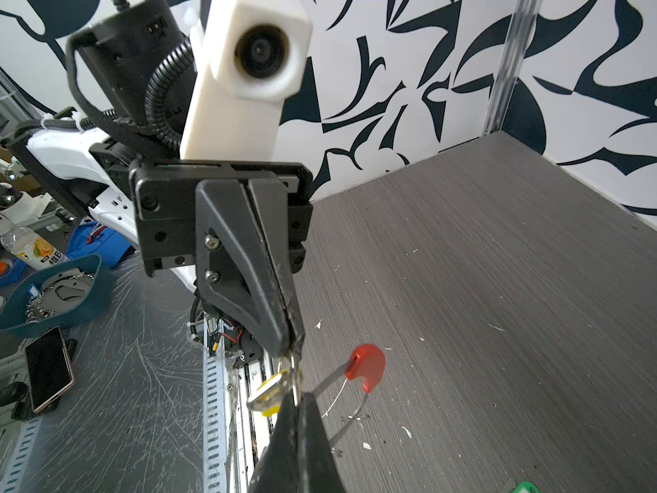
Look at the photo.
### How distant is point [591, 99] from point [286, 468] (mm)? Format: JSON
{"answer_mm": 821}

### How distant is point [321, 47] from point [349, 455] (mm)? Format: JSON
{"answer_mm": 683}

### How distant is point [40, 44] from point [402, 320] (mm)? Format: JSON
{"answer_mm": 755}

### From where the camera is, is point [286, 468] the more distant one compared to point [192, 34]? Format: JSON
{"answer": false}

